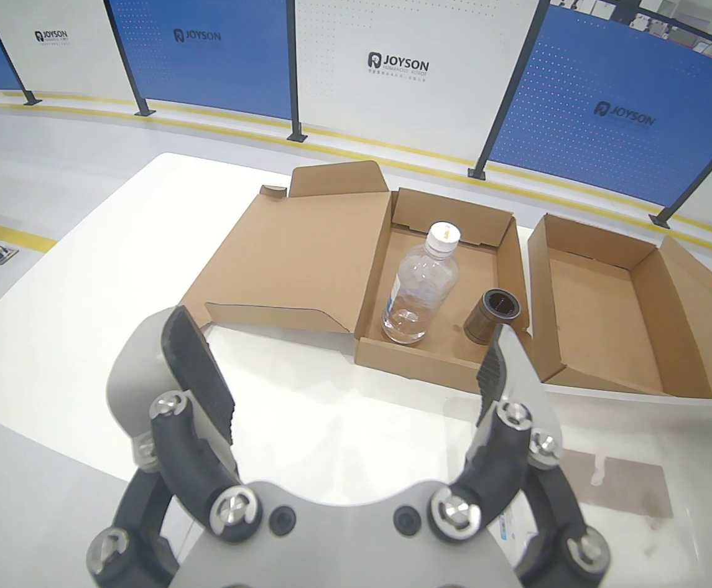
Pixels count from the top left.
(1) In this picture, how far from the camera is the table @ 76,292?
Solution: 0.43 metres
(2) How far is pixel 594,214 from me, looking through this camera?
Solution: 2.12 metres
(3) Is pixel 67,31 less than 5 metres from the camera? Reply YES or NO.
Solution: YES
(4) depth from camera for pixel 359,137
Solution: 2.37 metres
